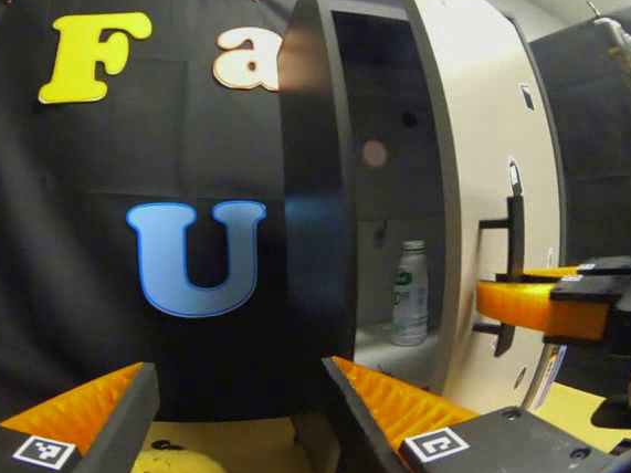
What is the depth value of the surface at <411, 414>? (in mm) 104
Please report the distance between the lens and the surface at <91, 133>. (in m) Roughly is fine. 0.66
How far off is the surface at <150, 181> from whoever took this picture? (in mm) 724
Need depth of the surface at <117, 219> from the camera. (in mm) 694
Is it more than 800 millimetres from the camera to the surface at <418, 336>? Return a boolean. false
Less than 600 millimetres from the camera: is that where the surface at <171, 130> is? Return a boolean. false
